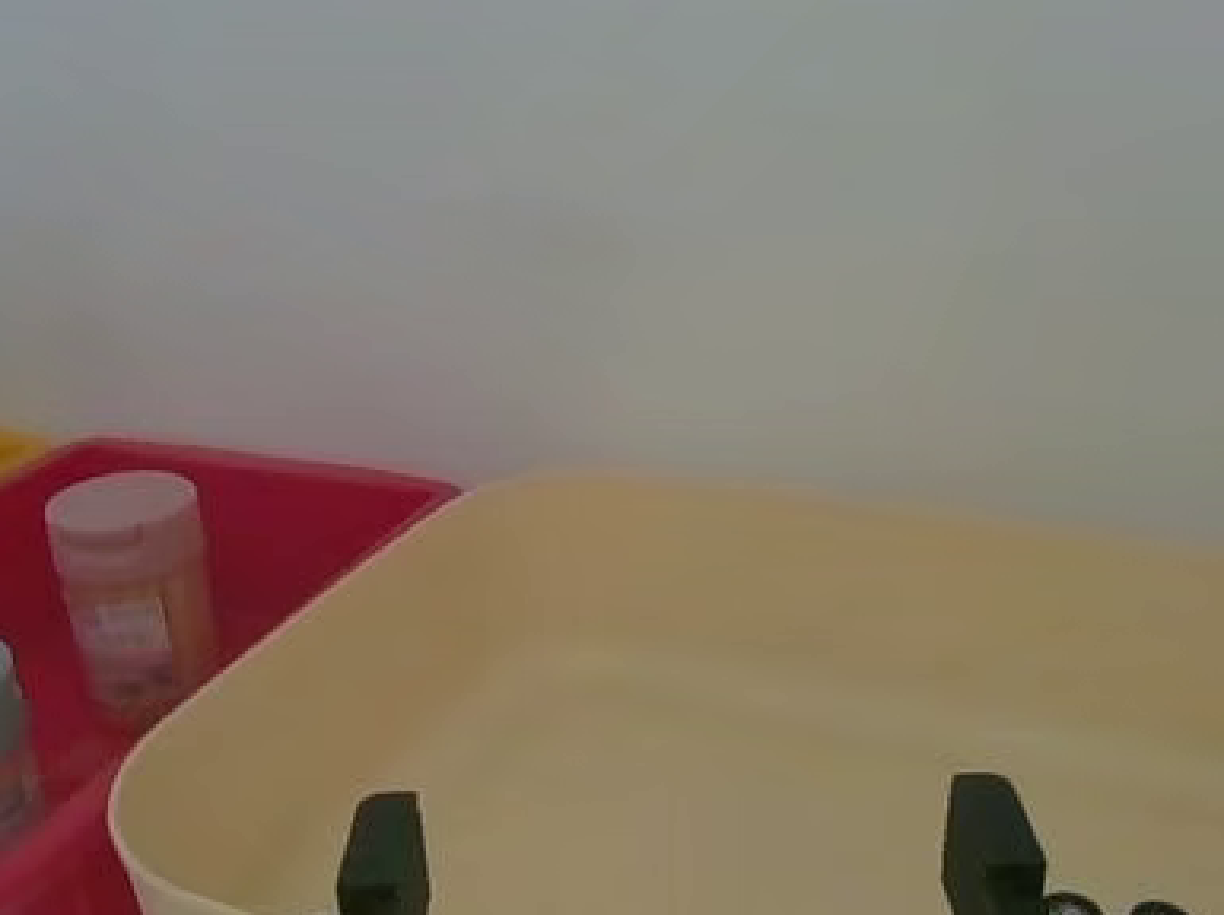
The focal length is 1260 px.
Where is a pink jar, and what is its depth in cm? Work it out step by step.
Position in the image: (125, 528)
Endpoints: (72, 609), (209, 582)
Size in the image = sqrt((209 - 72)^2 + (609 - 582)^2) = 140 px
True size ≈ 4.4 cm
Depth = focal length * true size / size in the image = 1260 * 4.4 / 140 = 39.6 cm
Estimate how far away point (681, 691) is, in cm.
45.7
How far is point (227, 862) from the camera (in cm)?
32.5
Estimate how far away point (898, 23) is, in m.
0.383
